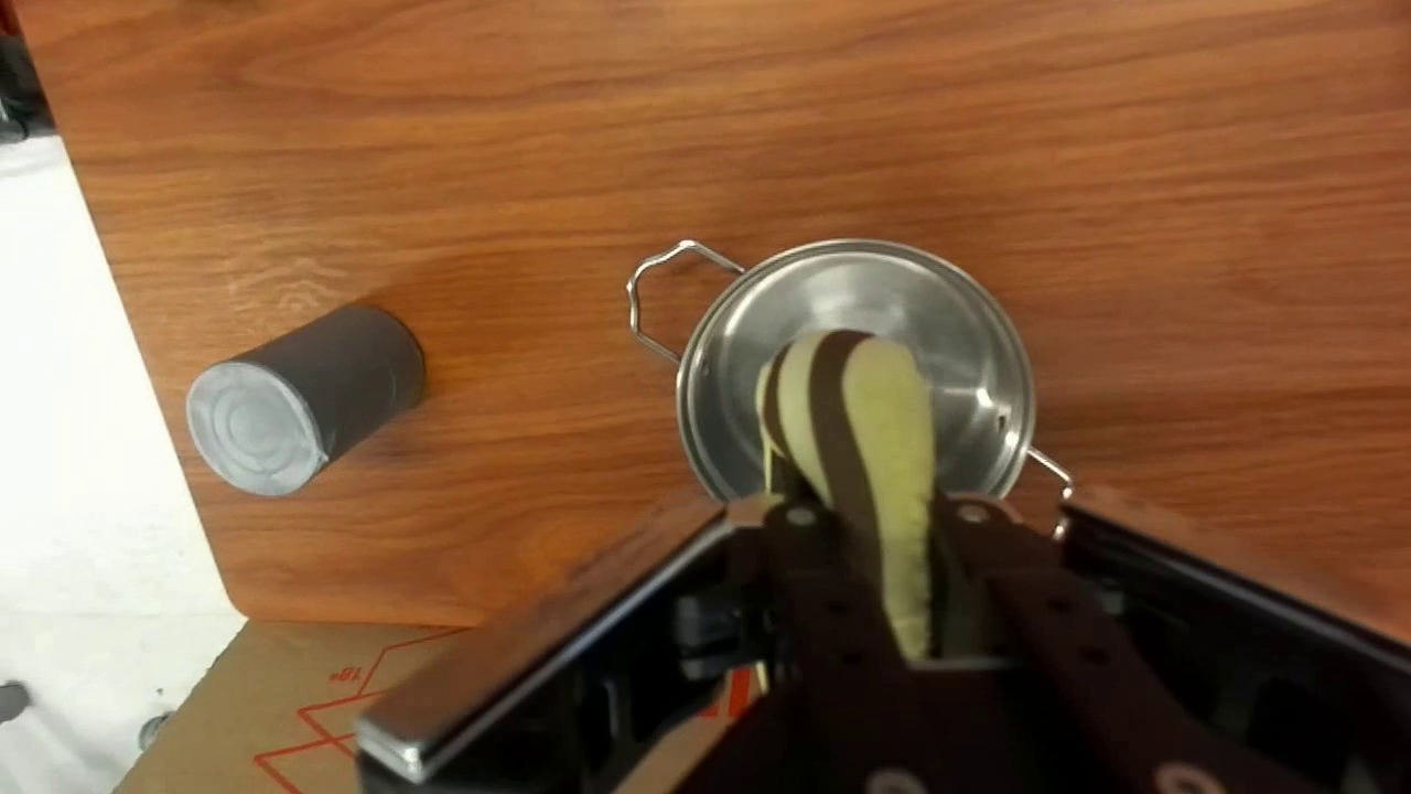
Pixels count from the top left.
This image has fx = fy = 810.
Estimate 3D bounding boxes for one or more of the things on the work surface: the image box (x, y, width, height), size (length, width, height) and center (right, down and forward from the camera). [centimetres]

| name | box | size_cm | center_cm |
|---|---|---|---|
| dark gray can | [186, 304, 238, 192] | [4.1, 4.0, 6.5] | [-12.4, -0.3, 26.4] |

